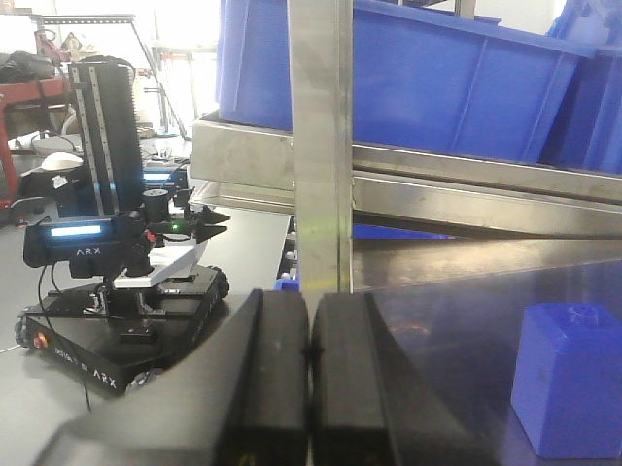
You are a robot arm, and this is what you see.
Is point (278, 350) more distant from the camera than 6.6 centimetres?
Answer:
yep
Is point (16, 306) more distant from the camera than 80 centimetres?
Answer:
yep
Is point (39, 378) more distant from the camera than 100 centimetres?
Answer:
yep
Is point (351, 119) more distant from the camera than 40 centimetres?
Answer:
yep
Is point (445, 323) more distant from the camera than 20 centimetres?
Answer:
yep
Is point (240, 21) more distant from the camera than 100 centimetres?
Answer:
nope
